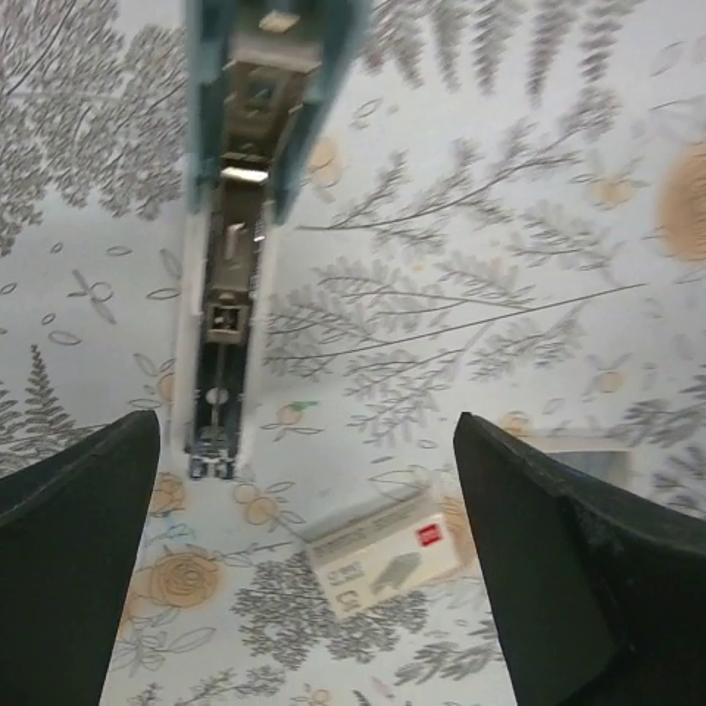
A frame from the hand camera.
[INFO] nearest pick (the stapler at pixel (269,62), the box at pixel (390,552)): stapler
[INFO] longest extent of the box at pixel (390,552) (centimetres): 5.3
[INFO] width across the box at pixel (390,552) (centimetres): 3.3
